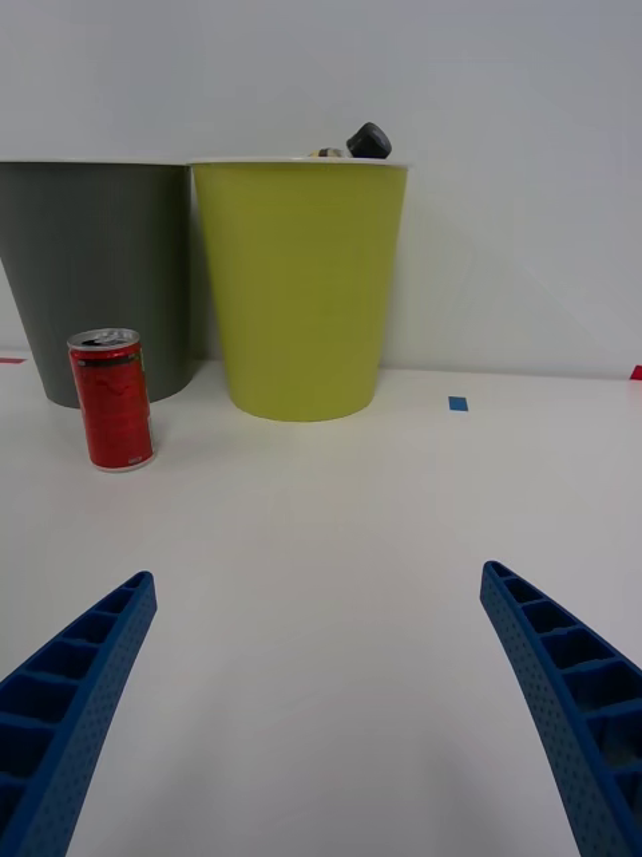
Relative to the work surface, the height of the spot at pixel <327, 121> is 27.1 centimetres.
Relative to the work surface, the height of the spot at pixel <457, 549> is 0.0 centimetres.
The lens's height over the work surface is 21.9 centimetres.
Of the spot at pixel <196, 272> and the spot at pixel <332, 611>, the spot at pixel <332, 611> is lower.
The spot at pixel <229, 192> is 20.6 centimetres above the work surface.
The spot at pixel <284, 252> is 16.1 centimetres above the work surface.
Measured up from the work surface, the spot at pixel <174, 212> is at 18.6 centimetres.
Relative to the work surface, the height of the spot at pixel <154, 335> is 7.1 centimetres.
